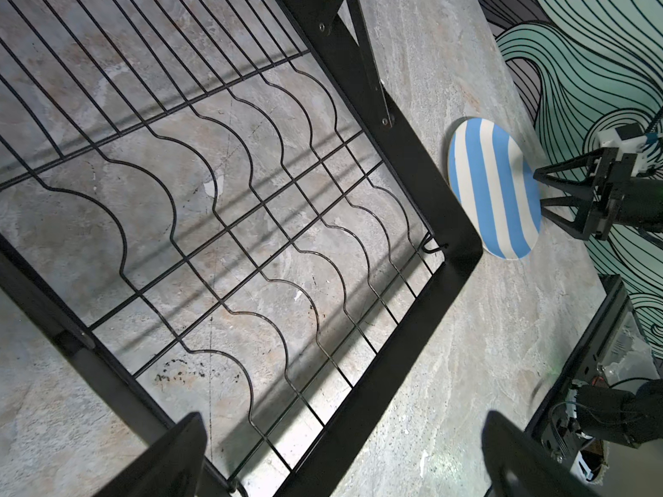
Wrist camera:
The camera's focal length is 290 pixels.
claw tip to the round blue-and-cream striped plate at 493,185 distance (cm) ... 42.6
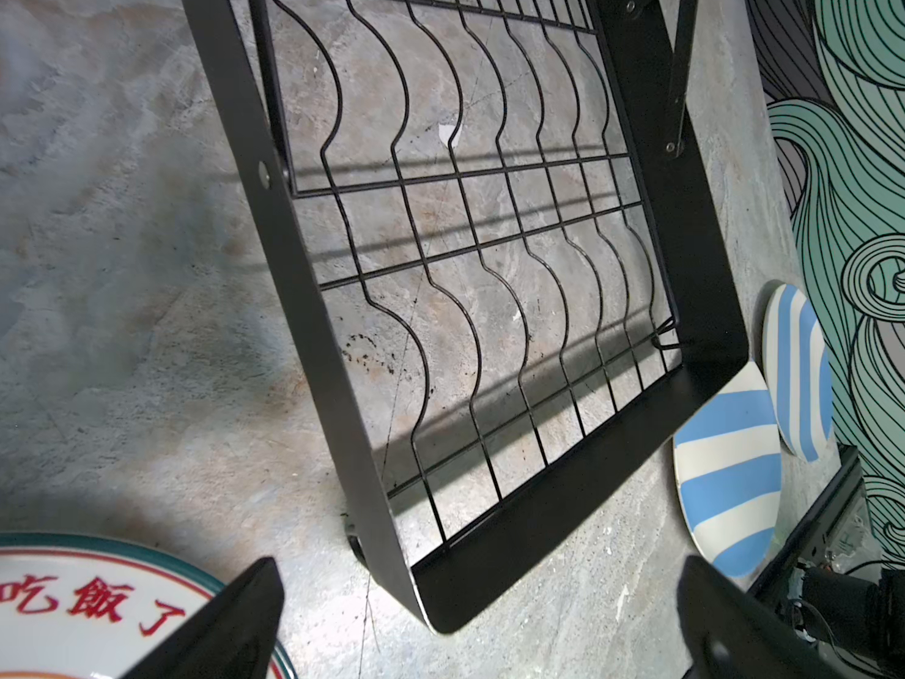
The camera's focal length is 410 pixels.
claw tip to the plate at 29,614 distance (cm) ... 14.2
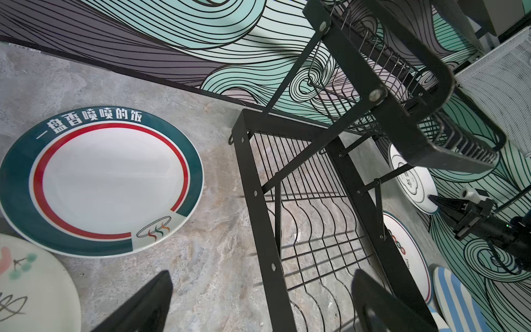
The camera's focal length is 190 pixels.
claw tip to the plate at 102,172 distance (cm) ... 25.3
